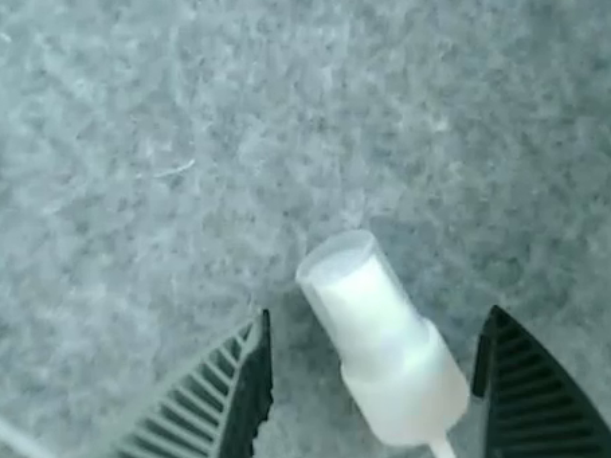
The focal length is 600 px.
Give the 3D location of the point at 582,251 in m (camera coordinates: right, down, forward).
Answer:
(0.058, 0.005, 0.126)

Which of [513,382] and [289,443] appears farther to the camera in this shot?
[289,443]

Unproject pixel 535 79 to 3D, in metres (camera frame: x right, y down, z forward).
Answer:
(0.043, -0.028, 0.115)

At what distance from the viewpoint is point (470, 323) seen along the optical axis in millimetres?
133

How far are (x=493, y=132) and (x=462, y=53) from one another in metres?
0.02

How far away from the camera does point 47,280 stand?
133mm

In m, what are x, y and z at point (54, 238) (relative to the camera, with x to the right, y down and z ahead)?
(-0.052, 0.002, 0.129)

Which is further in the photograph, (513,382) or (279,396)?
(279,396)

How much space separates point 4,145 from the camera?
12.3 cm

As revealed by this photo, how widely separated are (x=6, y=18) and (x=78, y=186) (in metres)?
0.03

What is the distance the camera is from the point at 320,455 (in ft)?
0.48

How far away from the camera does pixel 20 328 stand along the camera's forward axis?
13.7 cm

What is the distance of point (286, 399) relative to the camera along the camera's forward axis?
14.1cm

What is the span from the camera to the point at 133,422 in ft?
0.32

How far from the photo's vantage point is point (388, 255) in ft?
0.42

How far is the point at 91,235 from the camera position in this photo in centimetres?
12.9

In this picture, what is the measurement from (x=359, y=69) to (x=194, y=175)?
0.04 meters

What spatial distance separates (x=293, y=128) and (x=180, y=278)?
0.04 m

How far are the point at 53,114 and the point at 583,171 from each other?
0.341 feet

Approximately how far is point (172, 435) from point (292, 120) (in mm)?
61
